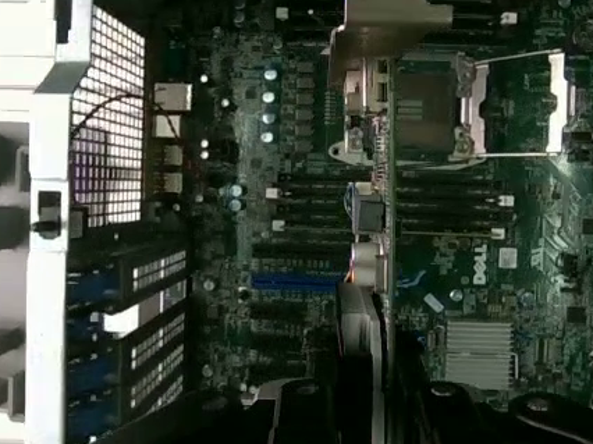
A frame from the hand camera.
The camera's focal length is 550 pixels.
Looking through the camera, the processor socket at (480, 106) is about 338 millimetres away.
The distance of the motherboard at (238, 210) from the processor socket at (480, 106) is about 172 millimetres.
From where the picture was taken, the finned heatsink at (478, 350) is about 354 millimetres away.
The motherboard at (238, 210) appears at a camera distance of 371 millimetres.
